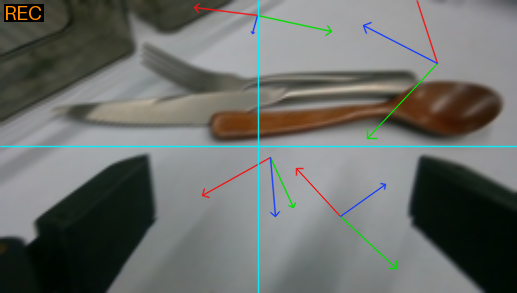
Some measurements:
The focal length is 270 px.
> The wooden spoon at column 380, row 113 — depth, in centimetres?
16.0 centimeters
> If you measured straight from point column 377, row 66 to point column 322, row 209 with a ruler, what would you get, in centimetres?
13.5 centimeters
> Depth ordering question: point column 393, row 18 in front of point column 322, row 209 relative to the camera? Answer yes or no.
No
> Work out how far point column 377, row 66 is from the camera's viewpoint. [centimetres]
20.7 centimeters
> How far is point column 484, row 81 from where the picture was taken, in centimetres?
21.2 centimeters
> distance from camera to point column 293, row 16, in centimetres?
23.6 centimeters
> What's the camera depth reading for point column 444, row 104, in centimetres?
16.6 centimeters
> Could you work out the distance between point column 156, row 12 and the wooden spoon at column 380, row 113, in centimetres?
16.6 centimeters
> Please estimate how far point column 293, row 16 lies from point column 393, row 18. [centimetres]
10.3 centimeters
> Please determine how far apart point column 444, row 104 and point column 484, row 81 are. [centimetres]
8.5 centimeters
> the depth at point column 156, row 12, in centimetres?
18.7 centimeters
